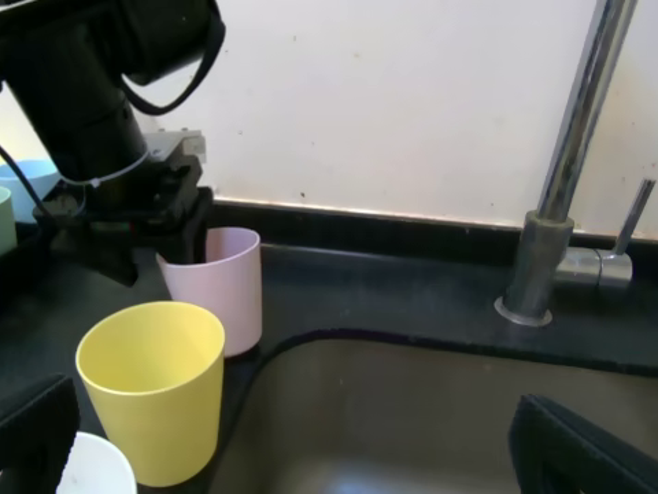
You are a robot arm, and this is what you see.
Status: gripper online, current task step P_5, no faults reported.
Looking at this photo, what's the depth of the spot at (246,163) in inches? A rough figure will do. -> 20
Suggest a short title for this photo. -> Robot Arm Among Cups by the Sink.
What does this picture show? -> A black robotic arm reaches toward one of several pastel cups on a dark countertop next to a sink with a metal tap.
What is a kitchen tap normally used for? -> It is used to turn a flow of water on and off.
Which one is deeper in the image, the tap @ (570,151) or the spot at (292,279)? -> spot at (292,279)
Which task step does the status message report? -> The status message reports task step P_5.
